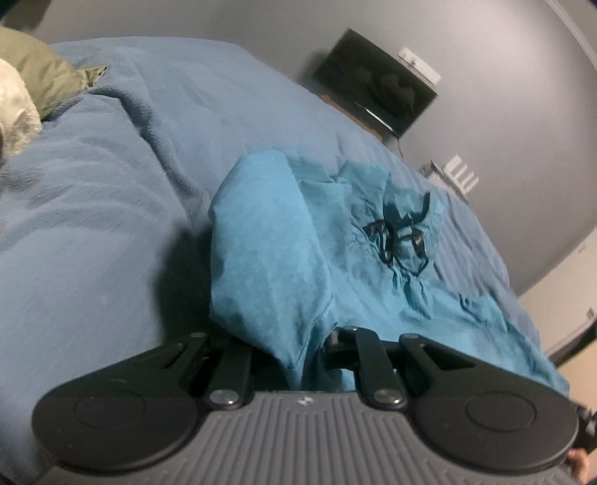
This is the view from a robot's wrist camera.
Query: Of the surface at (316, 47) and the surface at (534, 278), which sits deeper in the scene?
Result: The surface at (534, 278) is deeper.
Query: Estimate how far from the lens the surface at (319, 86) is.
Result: Looks like 1.82 m.
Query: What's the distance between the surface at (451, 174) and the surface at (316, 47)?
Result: About 1.45 m apart.
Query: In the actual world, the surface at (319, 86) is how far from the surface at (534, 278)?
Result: roughly 2.89 m
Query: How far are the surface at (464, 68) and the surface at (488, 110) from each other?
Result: roughly 0.38 m
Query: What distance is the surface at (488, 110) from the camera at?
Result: It's roughly 1.59 m from the lens.
